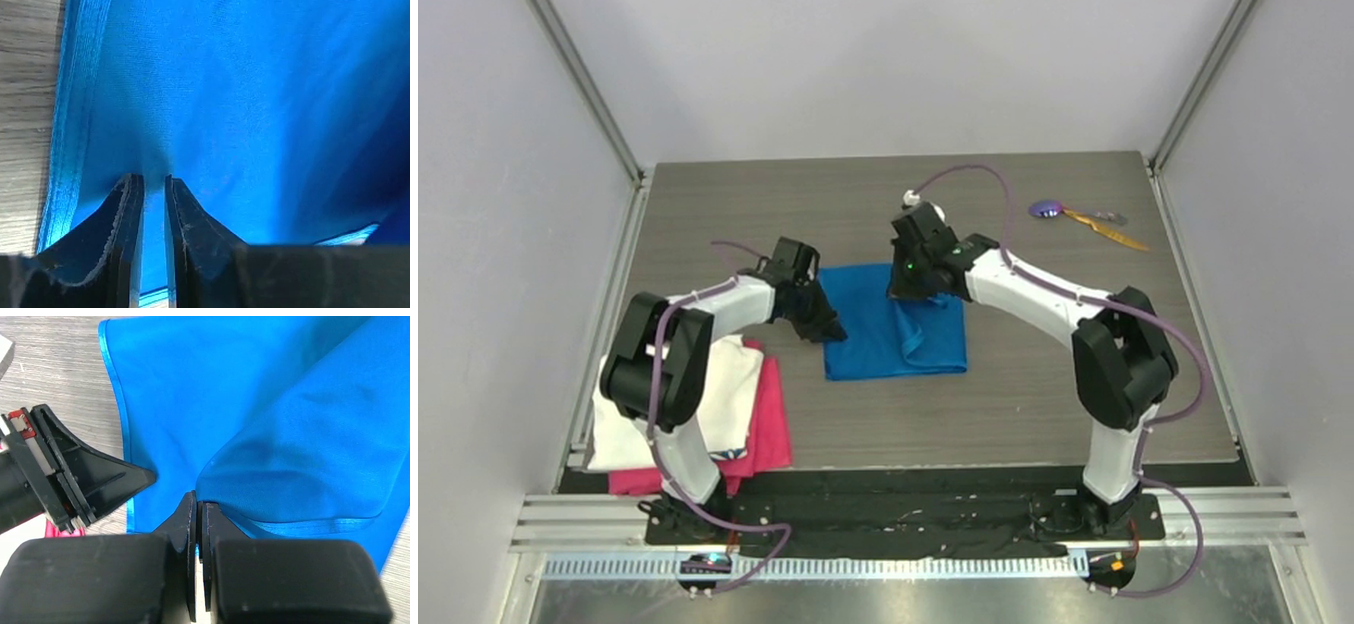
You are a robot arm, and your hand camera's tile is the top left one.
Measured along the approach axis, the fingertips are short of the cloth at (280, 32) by 3.4 cm.
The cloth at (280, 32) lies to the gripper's right.
